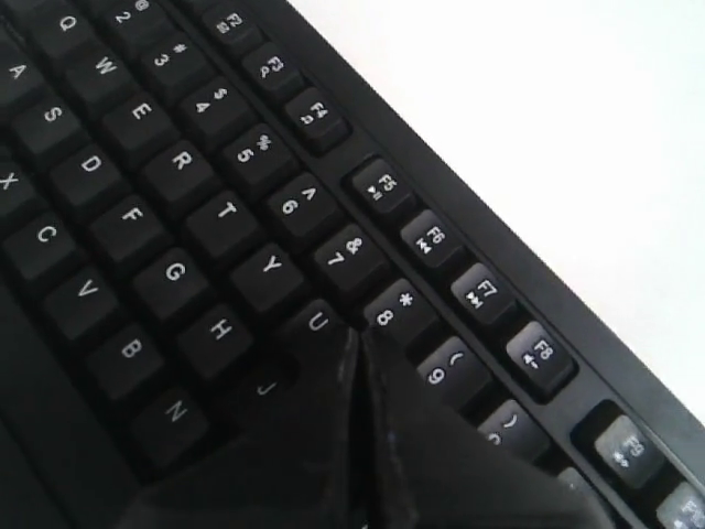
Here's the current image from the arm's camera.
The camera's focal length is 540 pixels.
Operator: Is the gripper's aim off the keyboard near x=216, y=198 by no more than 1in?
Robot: no
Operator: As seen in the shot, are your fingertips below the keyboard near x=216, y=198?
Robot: Yes.
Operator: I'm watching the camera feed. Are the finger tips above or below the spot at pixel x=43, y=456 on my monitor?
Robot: The finger tips appear above the spot at pixel x=43, y=456 in the camera image.
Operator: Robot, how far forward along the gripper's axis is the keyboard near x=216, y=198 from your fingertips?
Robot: In the pointing direction, the distance still to close between the jaws and the keyboard near x=216, y=198 is 3.5cm.
